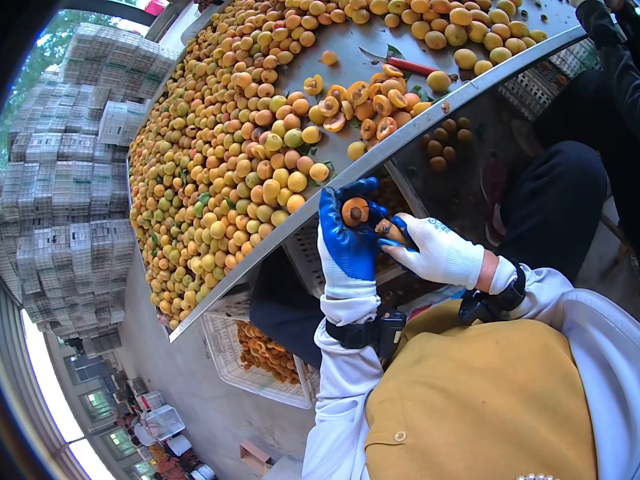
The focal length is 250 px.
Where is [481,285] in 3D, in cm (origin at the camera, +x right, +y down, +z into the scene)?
(19.4, 5.6, 24.8)

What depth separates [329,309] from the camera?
32.0 centimetres

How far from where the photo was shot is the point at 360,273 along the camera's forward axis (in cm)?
31.3

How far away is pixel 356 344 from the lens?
1.006 ft

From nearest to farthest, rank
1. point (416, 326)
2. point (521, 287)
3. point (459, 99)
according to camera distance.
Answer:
point (521, 287)
point (459, 99)
point (416, 326)

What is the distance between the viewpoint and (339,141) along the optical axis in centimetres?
45.8

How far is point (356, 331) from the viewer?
305 mm

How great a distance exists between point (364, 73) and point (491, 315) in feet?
1.573

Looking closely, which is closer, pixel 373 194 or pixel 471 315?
pixel 471 315

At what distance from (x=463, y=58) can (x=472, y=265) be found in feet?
1.150

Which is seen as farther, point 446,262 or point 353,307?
point 353,307

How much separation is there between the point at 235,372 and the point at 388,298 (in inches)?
31.86

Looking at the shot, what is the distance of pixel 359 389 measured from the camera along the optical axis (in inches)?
12.22

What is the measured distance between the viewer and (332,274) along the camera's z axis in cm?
30.8

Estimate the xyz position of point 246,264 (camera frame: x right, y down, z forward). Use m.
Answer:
(-0.160, 0.052, 0.515)

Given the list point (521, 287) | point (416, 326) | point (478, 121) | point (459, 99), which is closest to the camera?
point (521, 287)

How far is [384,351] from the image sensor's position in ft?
1.041

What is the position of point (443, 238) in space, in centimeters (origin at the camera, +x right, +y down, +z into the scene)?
(14.6, -0.3, 26.8)

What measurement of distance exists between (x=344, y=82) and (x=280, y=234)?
0.334 metres

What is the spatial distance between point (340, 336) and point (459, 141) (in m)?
0.677

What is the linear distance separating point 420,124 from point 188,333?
6.108ft

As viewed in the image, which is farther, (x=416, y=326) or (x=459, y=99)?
(x=416, y=326)

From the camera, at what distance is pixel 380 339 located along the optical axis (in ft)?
1.020
